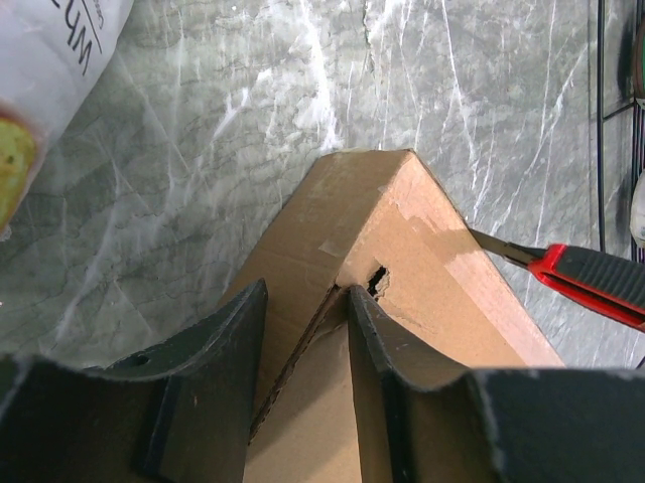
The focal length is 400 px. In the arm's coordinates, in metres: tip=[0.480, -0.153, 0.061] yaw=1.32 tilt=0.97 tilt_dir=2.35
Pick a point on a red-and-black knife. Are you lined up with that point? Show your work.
Red-and-black knife: at (606, 282)
Spot straight below the gripper: (305, 290)
Gap right in the image: about 0.090 m
Gap up in the image: about 0.004 m
Image right, in the arm's axes = (cos(yaw), sin(yaw)) = (cos(1.32), sin(1.32)) = (0.248, 0.969)
Image up, in the arm's axes = (-sin(yaw), cos(yaw)) = (-0.969, 0.248)
Move = gap right * image right + gap up * image up = 0.090 * (0.248, 0.969) + 0.004 * (-0.969, 0.248) = (0.018, 0.088) m
Goal = tip + move = (0.480, -0.153) + (0.018, 0.088) = (0.498, -0.065) m
Length of the move = sqrt(0.018^2 + 0.088^2) = 0.090 m
Lined up (within 0.02 m)? 0.090 >= 0.02, so no
